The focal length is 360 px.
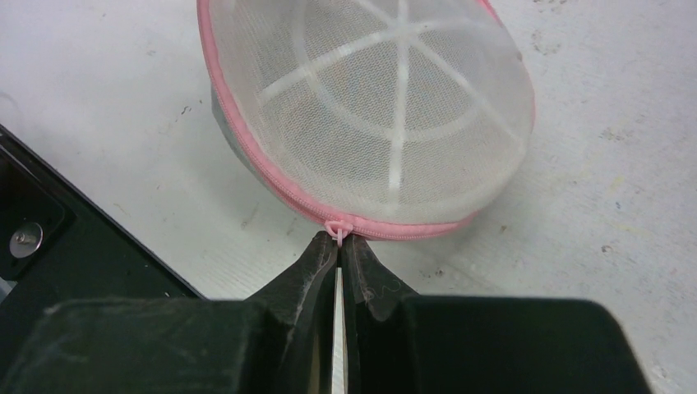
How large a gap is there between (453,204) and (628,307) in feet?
0.486

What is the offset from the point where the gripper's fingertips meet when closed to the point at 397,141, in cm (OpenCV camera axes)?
(2.5, -4.2, 0.6)

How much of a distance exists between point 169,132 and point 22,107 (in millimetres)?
176

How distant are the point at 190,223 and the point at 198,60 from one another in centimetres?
15.7

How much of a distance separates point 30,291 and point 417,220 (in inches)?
12.52

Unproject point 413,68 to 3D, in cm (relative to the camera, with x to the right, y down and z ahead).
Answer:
(3.1, -5.9, 16.4)

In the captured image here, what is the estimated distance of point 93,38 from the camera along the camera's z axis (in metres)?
0.363

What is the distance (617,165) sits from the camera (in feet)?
0.781

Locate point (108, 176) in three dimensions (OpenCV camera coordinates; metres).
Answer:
(-0.207, -0.018, 0.307)

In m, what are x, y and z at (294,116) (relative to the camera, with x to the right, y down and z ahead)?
(-0.021, -0.033, 0.148)

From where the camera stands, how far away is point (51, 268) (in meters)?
0.285

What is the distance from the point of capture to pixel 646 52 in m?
0.259

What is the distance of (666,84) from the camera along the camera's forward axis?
0.250 meters

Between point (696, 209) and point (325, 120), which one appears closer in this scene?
point (325, 120)

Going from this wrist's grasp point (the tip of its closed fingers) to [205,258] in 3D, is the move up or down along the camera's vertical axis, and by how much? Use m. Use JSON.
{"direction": "down", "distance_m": 0.028}

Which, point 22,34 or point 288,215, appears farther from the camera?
point 22,34

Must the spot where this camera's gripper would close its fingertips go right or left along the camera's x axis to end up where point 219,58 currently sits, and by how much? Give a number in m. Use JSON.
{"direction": "left", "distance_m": 0.047}

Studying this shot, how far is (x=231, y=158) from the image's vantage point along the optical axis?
291mm

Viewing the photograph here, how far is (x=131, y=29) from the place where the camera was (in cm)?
35.7

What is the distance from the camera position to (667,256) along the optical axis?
216mm

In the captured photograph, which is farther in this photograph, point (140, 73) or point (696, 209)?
point (140, 73)

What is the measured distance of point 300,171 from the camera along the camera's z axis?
143mm

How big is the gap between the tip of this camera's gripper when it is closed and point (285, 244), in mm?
120

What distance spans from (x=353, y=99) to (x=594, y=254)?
0.612ft

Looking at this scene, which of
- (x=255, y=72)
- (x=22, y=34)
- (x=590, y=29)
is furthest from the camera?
(x=22, y=34)

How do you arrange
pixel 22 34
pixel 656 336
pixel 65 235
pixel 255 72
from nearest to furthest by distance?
pixel 255 72
pixel 656 336
pixel 65 235
pixel 22 34

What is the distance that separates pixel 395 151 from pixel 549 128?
16.2 centimetres
